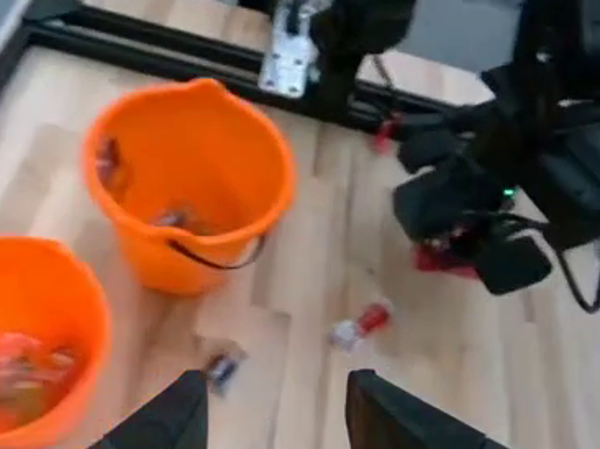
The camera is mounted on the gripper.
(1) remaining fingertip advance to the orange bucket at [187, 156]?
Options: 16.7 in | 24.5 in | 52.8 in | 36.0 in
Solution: 16.7 in
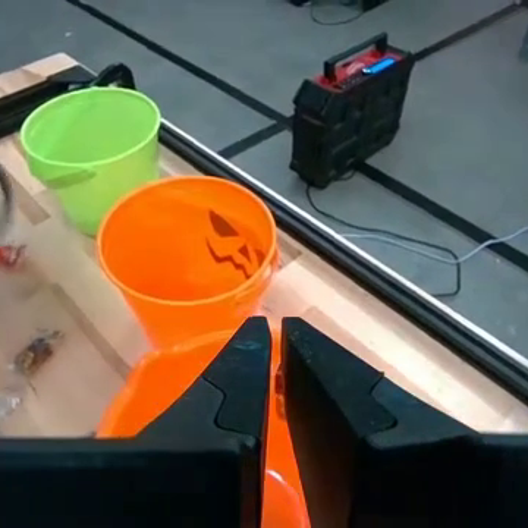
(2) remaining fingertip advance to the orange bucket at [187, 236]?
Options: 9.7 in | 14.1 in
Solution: 14.1 in
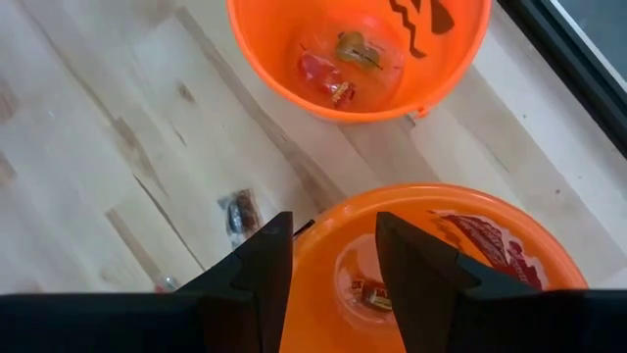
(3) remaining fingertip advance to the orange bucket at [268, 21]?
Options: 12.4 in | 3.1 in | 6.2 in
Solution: 6.2 in
